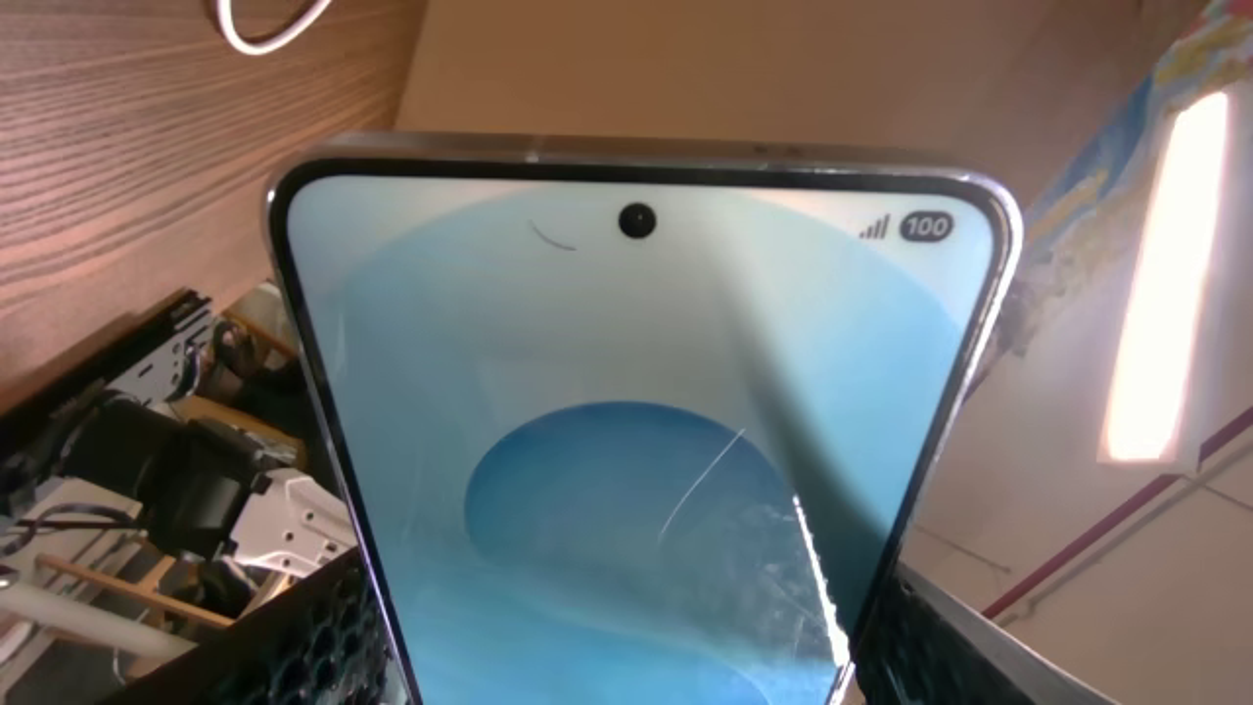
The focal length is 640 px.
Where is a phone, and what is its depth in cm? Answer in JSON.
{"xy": [641, 333], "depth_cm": 6.9}
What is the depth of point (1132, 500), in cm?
187.1
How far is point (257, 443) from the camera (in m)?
0.473
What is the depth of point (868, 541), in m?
0.083
